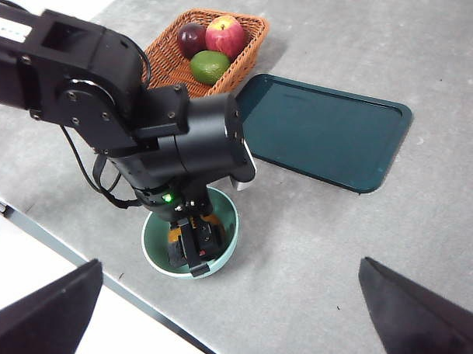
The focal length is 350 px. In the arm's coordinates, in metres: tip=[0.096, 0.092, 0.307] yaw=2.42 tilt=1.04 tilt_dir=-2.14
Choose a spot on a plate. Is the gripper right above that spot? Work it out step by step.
Plate: at (321, 132)
Where the gripper would land: below the image
Error right in the image ~ 0.066 m
Error up in the image ~ 0.327 m
Image right, in the arm's axes = (cos(yaw), sin(yaw)) = (cos(2.42), sin(2.42)) = (-0.751, 0.661)
Image up, in the arm's axes = (-sin(yaw), cos(yaw)) = (-0.661, -0.751)
Move = error right * image right + error up * image up = 0.066 * (-0.751, 0.661) + 0.327 * (-0.661, -0.751) = (-0.266, -0.202) m
Target = tip + move = (0.096, 0.092) + (-0.266, -0.202) = (-0.170, -0.110) m
Length of the move = sqrt((-0.266)**2 + (-0.202)**2) = 0.334 m
Lined up (within 0.02 m)? 0.334 >= 0.02, so no
